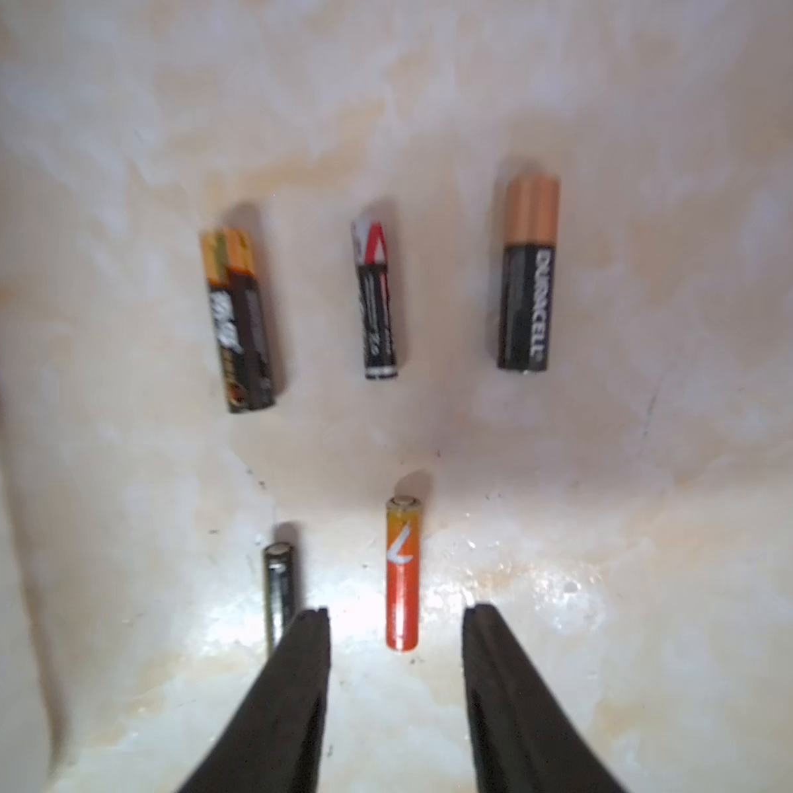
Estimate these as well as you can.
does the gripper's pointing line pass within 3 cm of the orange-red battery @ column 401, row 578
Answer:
Yes
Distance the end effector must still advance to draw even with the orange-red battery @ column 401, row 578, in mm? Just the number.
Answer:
34
